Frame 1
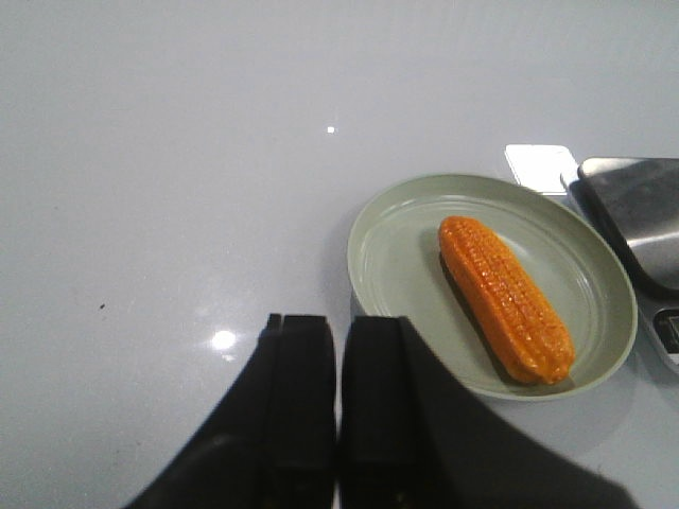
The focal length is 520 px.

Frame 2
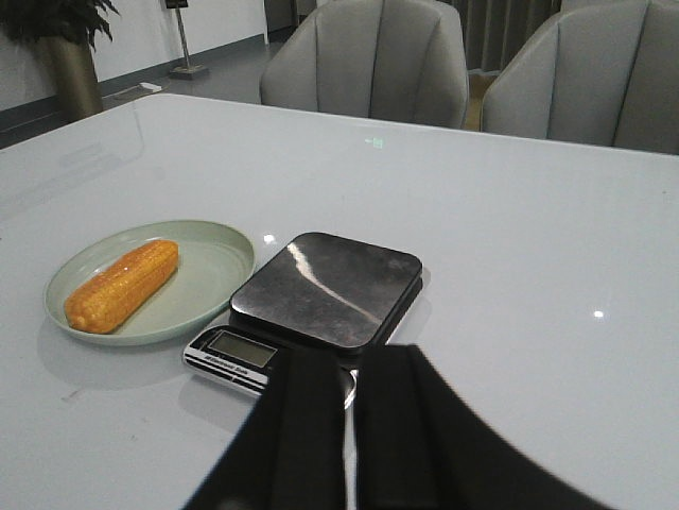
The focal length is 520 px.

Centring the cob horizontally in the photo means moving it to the right.
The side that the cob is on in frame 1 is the right.
